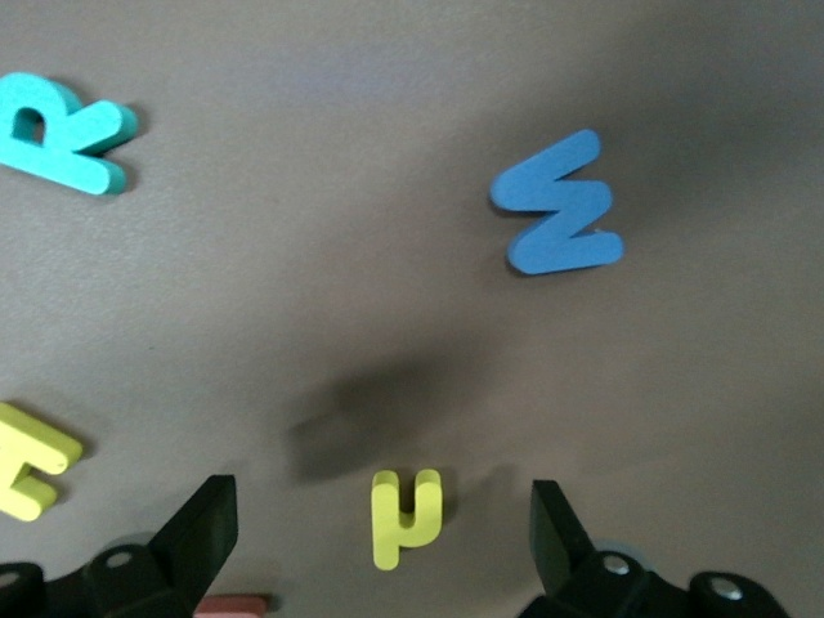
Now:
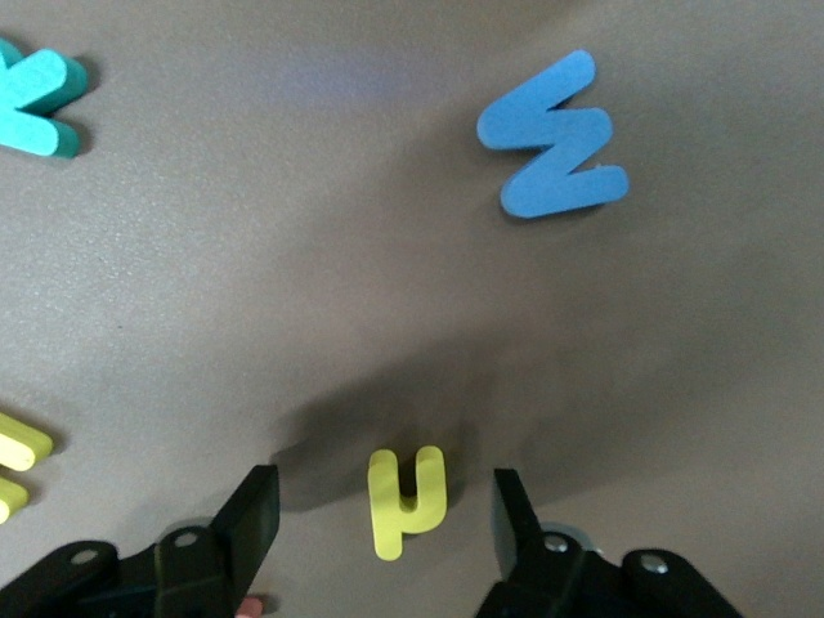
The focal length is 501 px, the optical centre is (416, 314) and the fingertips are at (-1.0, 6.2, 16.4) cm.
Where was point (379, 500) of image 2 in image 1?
[380, 516]
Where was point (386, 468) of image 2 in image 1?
[388, 487]
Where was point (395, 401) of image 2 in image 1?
[400, 426]
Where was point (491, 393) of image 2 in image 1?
[487, 425]
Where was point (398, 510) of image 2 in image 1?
[397, 526]
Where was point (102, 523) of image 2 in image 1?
[122, 520]
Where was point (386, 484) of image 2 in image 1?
[388, 502]
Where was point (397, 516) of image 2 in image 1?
[395, 531]
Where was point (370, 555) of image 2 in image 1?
[369, 564]
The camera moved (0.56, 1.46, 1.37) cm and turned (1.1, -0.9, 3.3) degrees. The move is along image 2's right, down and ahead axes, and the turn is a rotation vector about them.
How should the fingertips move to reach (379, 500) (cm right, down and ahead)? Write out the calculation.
Match in image 1: (380, 516)
Lens distortion: small
With the camera's turn undone = (380, 516) rotated by (-1.1, 0.9, -3.3) degrees = (400, 529)
Disparity in y = 529 - 500 = 29 px
Pixels from centre = 529 - 314 = 215 px
Depth = (focal length * move down - pixels from centre * move ahead) / disparity = (501 * 1.46 - 215 * 1.37) / 29 = (731.46 - 294.55) / 29 = 436.91 / 29 = 15.1 cm
Right of the camera = (x - centre x) * depth / focal length = (379 - 416) * 15.1 / 501 = -1.1 cm
Down from the camera = (y - centre y) * depth / focal length = (500 - 314) * 15.1 / 501 = 5.6 cm
Offset = (right, down, depth) - fingertips = (-1.1, 5.6, 15.1) - (-1.0, 6.2, 16.4) = (-0.1, -0.6, -1.3) cm
Would closing now pinch that exact spot? yes
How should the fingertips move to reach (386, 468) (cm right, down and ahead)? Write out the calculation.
Match in image 1: (388, 487)
Lens distortion: small
With the camera's turn undone = (388, 487) rotated by (-1.1, 0.9, -3.3) degrees = (406, 499)
Disparity in y = 499 - 468 = 31 px
Pixels from centre = 499 - 314 = 185 px
Depth = (focal length * move down - pixels from centre * move ahead) / disparity = (501 * 1.46 - 185 * 1.37) / 31 = (731.46 - 253.45) / 31 = 478.01 / 31 = 15.4 cm
Right of the camera = (x - centre x) * depth / focal length = (386 - 416) * 15.4 / 501 = -0.9 cm
Down from the camera = (y - centre y) * depth / focal length = (468 - 314) * 15.4 / 501 = 4.7 cm
Offset = (right, down, depth) - fingertips = (-0.9, 4.7, 15.4) - (-1.0, 6.2, 16.4) = (0.1, -1.5, -1.0) cm
Would closing now pinch that exact spot? maybe
